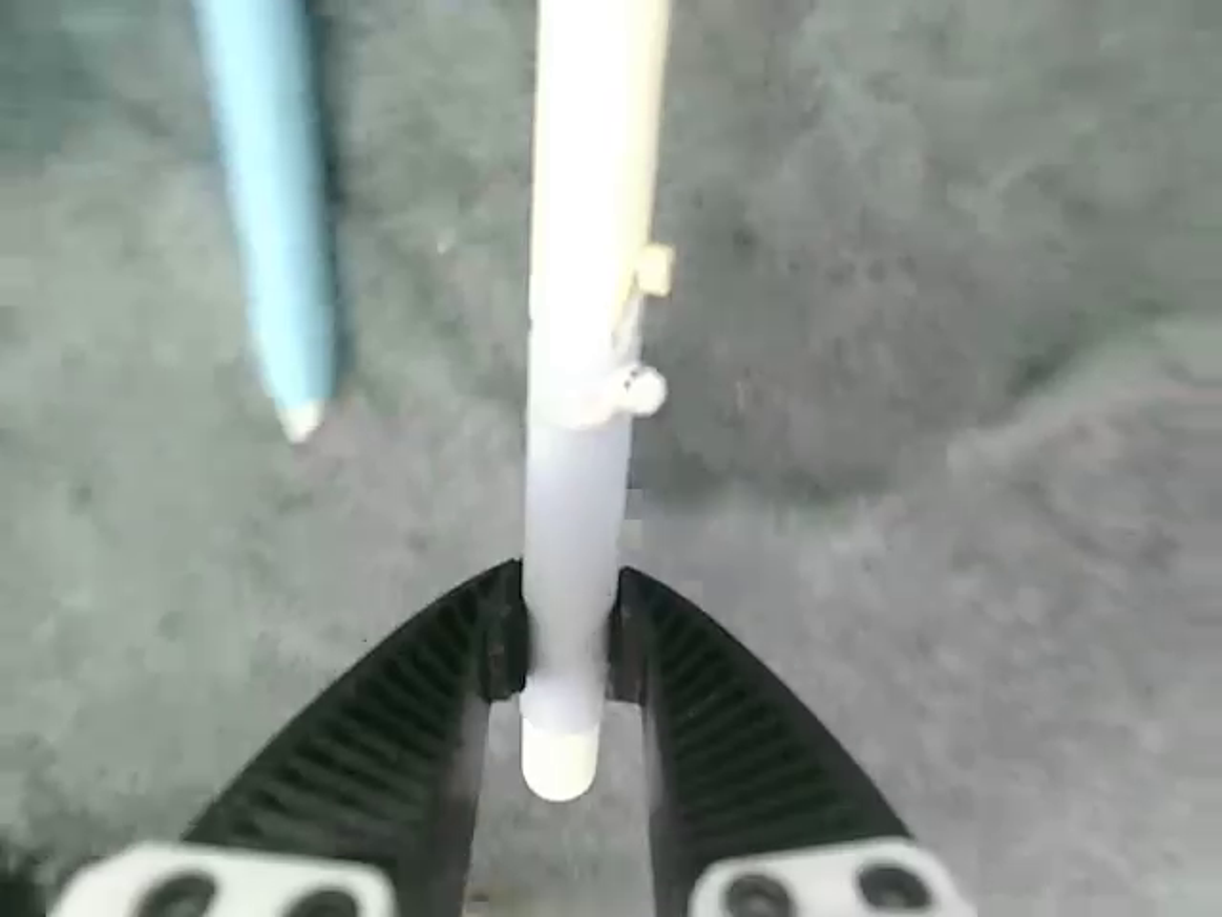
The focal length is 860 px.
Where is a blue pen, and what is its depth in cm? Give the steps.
Position in the image: (268, 191)
Edge pixels: (234, 223), (324, 208)
Size in the image = √((324 - 234)² + (223 - 208)²) = 91 px
Physical size ≈ 1.4 cm
Depth = focal length × physical size / size in the image = 860 × 1.4 / 91 = 13.2 cm
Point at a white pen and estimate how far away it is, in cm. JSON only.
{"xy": [594, 289], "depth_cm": 9.7}
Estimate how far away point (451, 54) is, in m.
0.129
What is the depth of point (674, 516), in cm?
16.7
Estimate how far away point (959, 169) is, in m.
0.134
